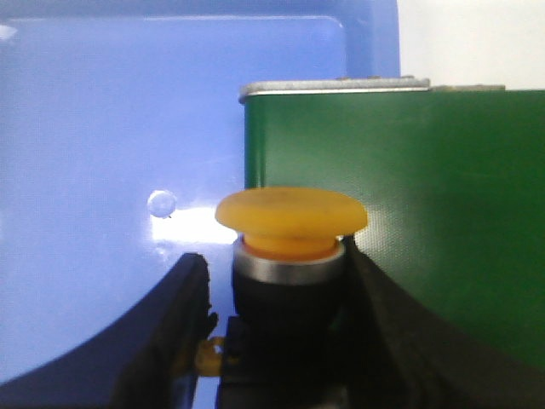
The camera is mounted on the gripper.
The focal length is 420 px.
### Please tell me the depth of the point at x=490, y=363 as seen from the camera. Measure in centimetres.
7cm

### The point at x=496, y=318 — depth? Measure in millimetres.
171mm

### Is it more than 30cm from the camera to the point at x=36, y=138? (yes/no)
no

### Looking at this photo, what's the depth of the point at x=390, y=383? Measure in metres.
0.08m

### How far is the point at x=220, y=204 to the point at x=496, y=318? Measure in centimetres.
13cm

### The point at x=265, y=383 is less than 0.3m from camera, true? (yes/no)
yes

